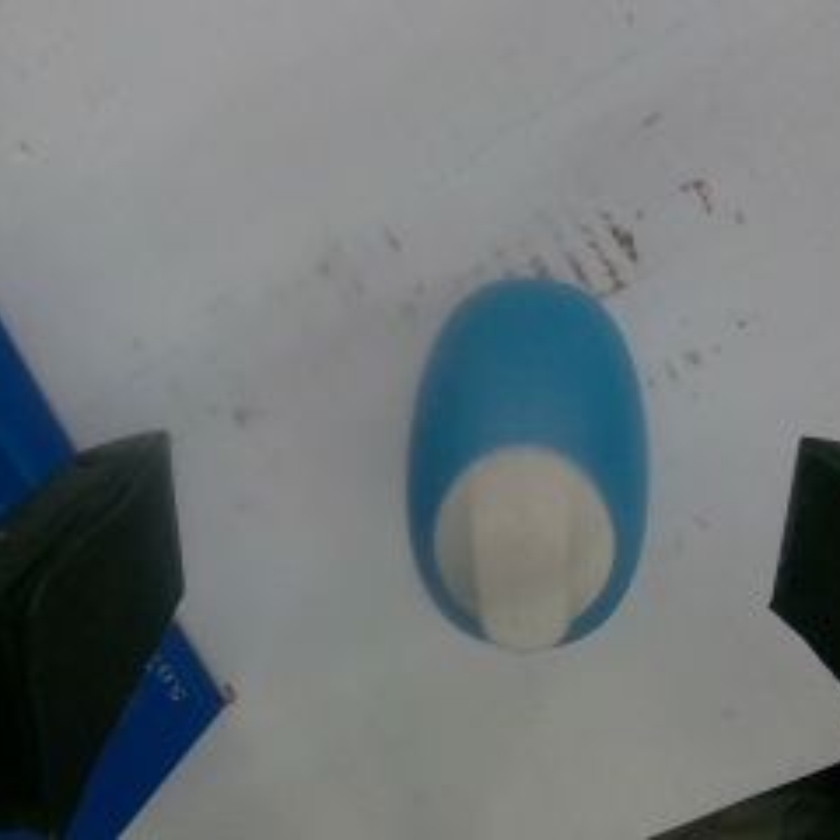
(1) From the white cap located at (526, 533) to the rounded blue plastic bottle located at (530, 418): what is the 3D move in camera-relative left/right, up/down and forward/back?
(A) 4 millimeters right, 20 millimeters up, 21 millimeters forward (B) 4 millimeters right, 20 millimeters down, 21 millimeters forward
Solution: A
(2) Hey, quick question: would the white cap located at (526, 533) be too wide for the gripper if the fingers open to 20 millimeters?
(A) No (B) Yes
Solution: B
